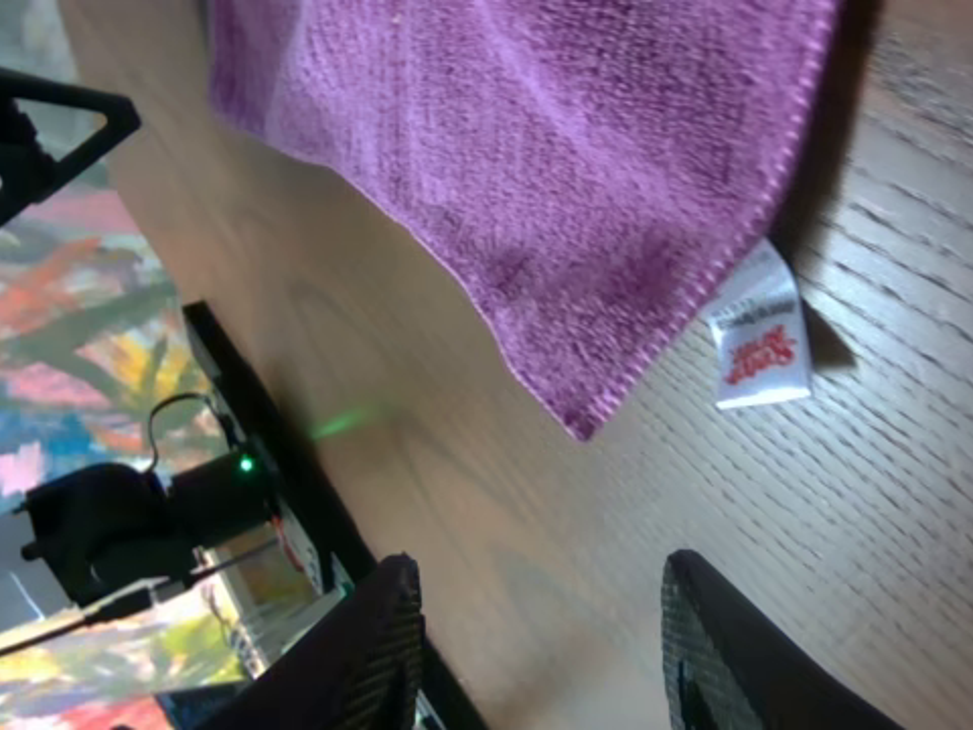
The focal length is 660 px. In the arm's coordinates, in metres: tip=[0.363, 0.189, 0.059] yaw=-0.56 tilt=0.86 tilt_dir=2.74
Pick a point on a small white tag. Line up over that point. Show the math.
Small white tag: at (753, 313)
Spot straight below the gripper: (798, 411)
Error right in the picture ≈ -0.013 m
Error up in the picture ≈ 0.018 m
Picture right, in the arm's axes = (cos(yaw), sin(yaw)) = (cos(-0.56), sin(-0.56)) = (0.847, -0.531)
Picture up, in the arm's axes = (-sin(yaw), cos(yaw)) = (0.531, 0.847)
Move = error right × picture right + error up × picture up = -0.013 × (0.847, -0.531) + 0.018 × (0.531, 0.847) = (-0.001, 0.022) m
New position = tip + move = (0.363, 0.189) + (-0.001, 0.022) = (0.362, 0.211) m
Length of the move = √((-0.001)² + 0.022²) = 0.022 m
Already lined up (within 0.02 m)? 0.022 ≥ 0.02, so no
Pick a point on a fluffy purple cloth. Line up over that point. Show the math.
Fluffy purple cloth: at (568, 132)
Spot straight below the gripper: (798, 411)
Error right in the picture ≈ -0.067 m
Error up in the picture ≈ 0.044 m
Picture right, in the arm's axes = (cos(yaw), sin(yaw)) = (cos(-0.56), sin(-0.56)) = (0.847, -0.531)
Picture up, in the arm's axes = (-sin(yaw), cos(yaw)) = (0.531, 0.847)
Move = error right × picture right + error up × picture up = -0.067 × (0.847, -0.531) + 0.044 × (0.531, 0.847) = (-0.033, 0.073) m
New position = tip + move = (0.363, 0.189) + (-0.033, 0.073) = (0.330, 0.262) m
Length of the move = √((-0.033)² + 0.073²) = 0.080 m
Already lined up (within 0.02 m)? 0.080 ≥ 0.02, so no
